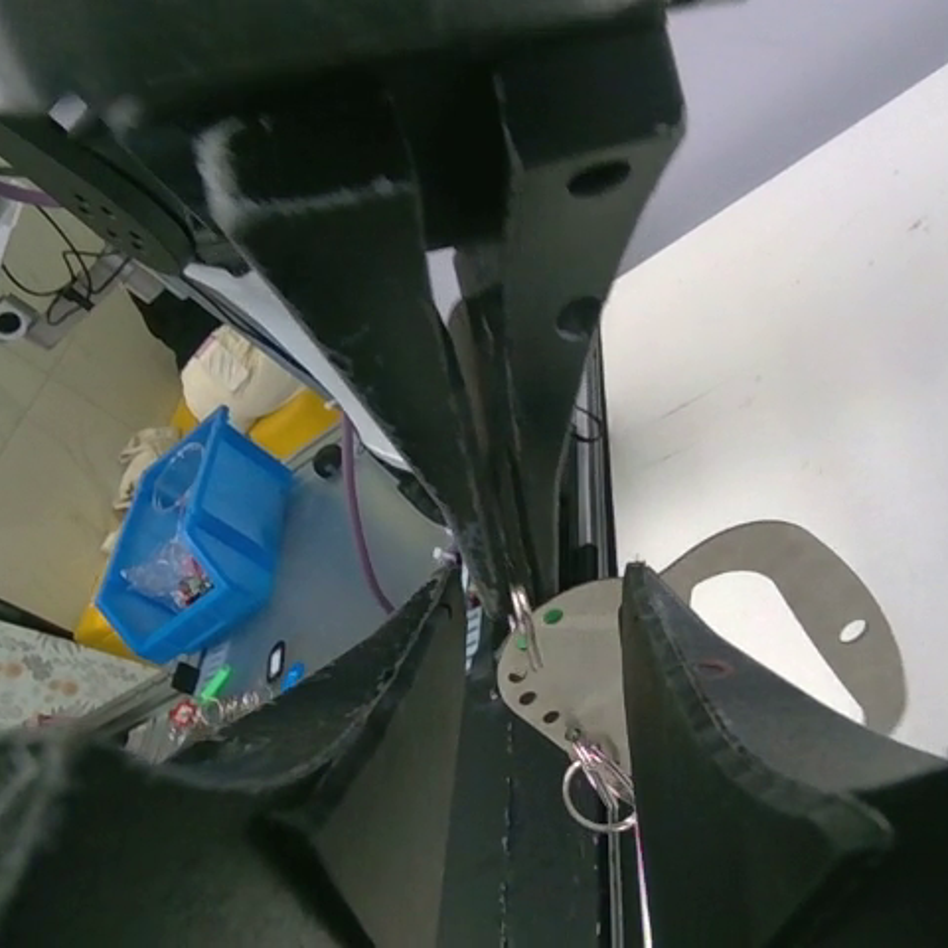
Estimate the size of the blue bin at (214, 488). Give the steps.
Actual span: about 25.6 cm
Edge pixels: (159, 662), (241, 435)
Span in pixels = sqrt((241 - 159)^2 + (662 - 435)^2) = 241 px
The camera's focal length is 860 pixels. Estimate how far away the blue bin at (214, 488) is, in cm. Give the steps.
Depth = focal length * actual span / span in pixels = 860 * 25.6 / 241 = 91.4 cm
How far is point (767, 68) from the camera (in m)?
0.683
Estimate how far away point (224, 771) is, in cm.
6.6
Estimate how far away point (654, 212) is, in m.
0.785
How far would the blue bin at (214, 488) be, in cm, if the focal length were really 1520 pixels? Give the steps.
Depth = focal length * actual span / span in pixels = 1520 * 25.6 / 241 = 161.5 cm
